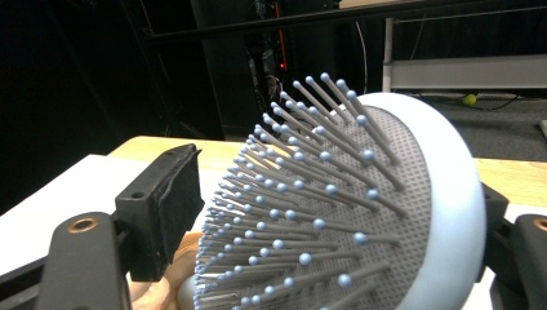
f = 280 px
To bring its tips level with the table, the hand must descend 6.3 inches.
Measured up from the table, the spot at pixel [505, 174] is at 0.0 inches.
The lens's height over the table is 9.0 inches.
